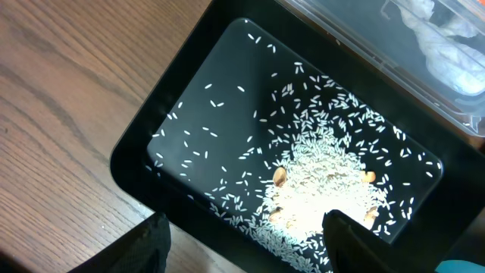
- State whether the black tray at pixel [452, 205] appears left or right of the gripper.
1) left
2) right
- 2)
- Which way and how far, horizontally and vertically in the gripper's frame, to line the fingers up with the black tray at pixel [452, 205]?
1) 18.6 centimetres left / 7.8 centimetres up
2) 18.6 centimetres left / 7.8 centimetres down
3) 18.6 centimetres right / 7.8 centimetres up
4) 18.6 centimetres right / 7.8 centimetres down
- 4)
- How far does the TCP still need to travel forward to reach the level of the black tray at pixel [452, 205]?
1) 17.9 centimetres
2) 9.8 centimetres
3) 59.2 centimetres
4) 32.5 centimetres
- 2)
